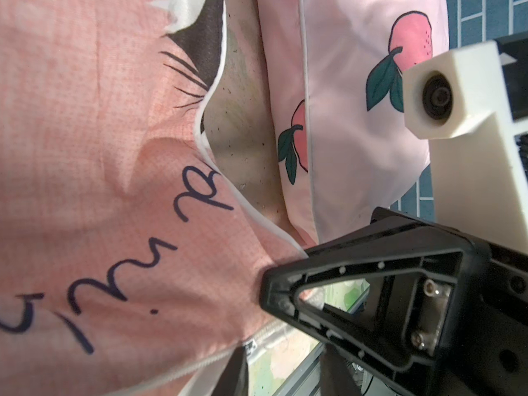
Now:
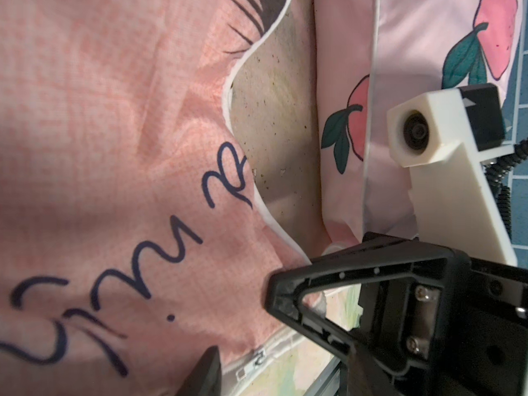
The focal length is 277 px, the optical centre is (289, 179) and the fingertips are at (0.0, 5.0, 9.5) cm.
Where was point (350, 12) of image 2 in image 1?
[286, 47]
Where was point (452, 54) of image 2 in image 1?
[372, 76]
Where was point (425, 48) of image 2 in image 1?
[347, 74]
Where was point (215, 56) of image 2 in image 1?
[168, 111]
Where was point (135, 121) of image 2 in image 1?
[96, 173]
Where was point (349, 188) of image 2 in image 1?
[301, 197]
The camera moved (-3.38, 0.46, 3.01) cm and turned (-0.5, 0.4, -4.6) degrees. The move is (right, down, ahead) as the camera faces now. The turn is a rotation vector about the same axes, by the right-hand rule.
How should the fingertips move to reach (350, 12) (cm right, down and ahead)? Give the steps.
In image 1: (286, 47)
Lens distortion: small
Corrected for the turn = (286, 47) rotated by (0.5, -0.4, 4.6) degrees = (295, 44)
Parallax in x = 295 − 350 = -55 px
Pixels from centre = 295 − 289 = 6 px
Depth = (focal length × move right − pixels from centre × move ahead) / parallax = (277 × (-3.38) − 6 × 3.01) / (-55) = (-936.26 − 18.06) / (-55) = -954.32 / (-55) = 17.4 cm
Right of the camera ≈ 3.8 cm
Down from the camera ≈ -9.8 cm
Offset = (right, down, depth) − fingertips = (3.8, -9.8, 17.4) − (0.0, 5.0, 9.5) = (3.8, -14.8, 7.9) cm
If I closed now, would that point be between the fingertips? no
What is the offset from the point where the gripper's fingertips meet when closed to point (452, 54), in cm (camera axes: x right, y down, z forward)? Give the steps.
In image 1: (372, 76)
Lens distortion: small
Corrected for the turn = (372, 76) rotated by (0.5, -0.4, 4.6) degrees = (378, 80)
Parallax in x = 378 − 452 = -74 px
Pixels from centre = 378 − 289 = 89 px
Depth = (focal length × move right − pixels from centre × move ahead) / parallax = (277 × (-3.38) − 89 × 3.01) / (-74) = (-936.26 − 267.89) / (-74) = -1204.15 / (-74) = 16.3 cm
Right of the camera ≈ 9.7 cm
Down from the camera ≈ -6.8 cm
Offset = (right, down, depth) − fingertips = (9.7, -6.8, 16.3) − (0.0, 5.0, 9.5) = (9.7, -11.8, 6.8) cm
If I closed now, would that point be between the fingertips? no
